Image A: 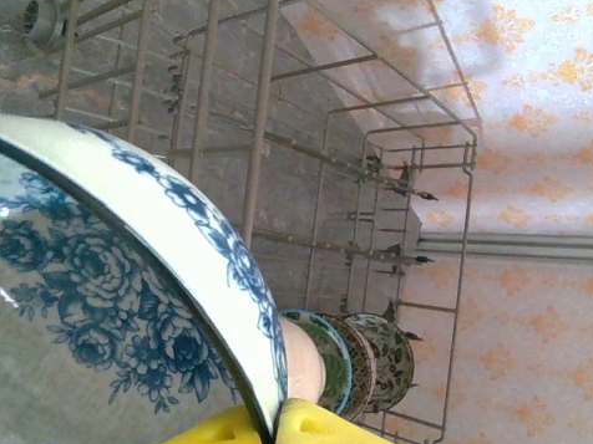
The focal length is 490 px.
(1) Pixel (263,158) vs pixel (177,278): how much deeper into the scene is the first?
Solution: approximately 48.9 cm
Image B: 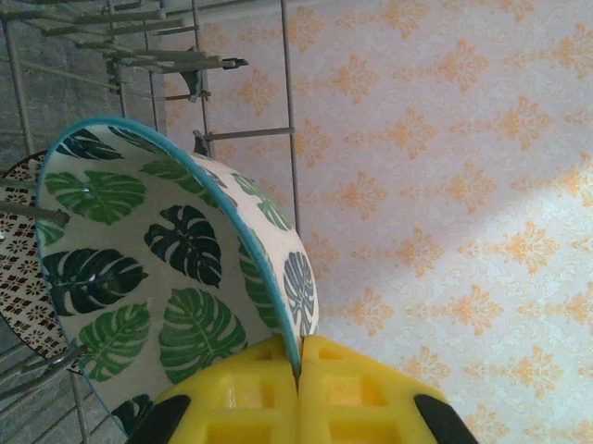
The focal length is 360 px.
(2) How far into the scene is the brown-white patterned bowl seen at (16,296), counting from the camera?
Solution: approximately 15.0 cm
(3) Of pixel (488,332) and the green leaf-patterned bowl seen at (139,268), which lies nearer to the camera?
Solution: the green leaf-patterned bowl seen at (139,268)
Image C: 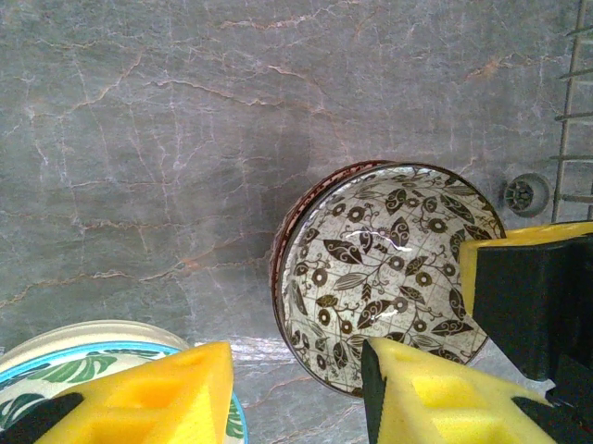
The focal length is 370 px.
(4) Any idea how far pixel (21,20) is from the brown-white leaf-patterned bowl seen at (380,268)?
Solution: approximately 21.8 cm
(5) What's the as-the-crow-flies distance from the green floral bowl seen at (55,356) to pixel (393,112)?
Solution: approximately 23.3 cm
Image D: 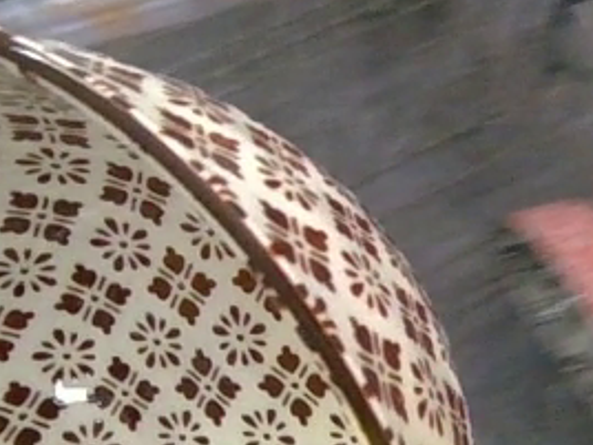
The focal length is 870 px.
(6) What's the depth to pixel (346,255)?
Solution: approximately 8.2 cm
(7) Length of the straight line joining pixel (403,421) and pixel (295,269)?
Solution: approximately 1.6 cm
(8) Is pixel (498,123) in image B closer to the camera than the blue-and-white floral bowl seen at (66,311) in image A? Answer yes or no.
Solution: no
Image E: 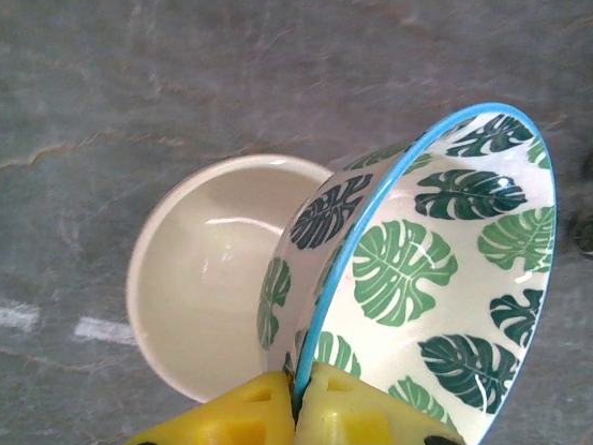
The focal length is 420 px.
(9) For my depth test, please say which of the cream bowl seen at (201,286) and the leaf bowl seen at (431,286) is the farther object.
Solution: the cream bowl
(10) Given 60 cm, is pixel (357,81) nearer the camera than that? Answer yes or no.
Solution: yes
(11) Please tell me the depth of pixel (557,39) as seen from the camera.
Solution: approximately 28.9 cm
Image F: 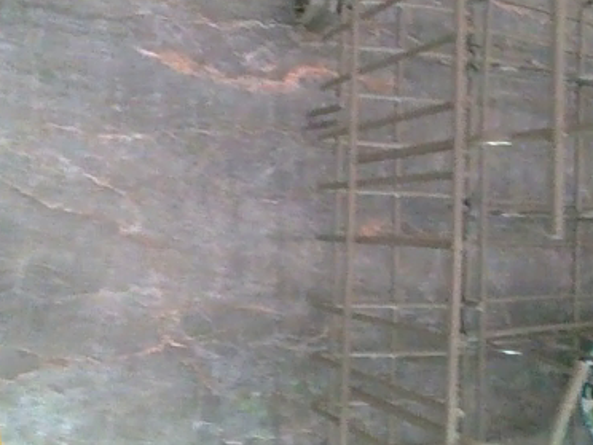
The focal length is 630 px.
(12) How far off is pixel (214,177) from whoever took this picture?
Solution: approximately 37.7 cm
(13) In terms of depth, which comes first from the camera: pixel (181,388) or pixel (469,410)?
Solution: pixel (181,388)
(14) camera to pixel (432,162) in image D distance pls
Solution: approximately 51.9 cm
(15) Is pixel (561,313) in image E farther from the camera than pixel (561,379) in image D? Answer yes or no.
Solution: no
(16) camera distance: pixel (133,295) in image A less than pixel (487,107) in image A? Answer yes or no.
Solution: yes
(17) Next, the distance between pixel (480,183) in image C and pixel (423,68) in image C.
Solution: approximately 10.6 cm
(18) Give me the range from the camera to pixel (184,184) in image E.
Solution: approximately 17.0 cm
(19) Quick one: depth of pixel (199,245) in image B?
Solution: approximately 15.3 cm
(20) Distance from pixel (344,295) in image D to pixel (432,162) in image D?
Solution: approximately 45.2 cm
